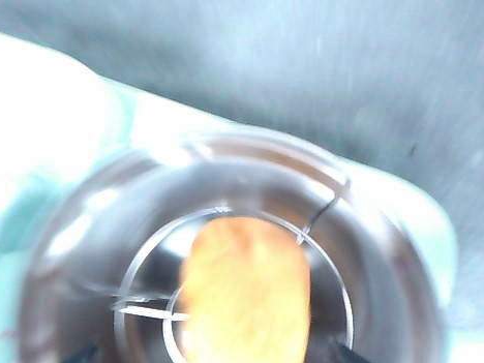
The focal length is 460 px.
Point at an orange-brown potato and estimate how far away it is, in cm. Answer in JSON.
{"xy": [246, 268], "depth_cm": 19.2}
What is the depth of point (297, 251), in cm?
19.5
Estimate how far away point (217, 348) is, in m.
0.19
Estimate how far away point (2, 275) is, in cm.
23.1
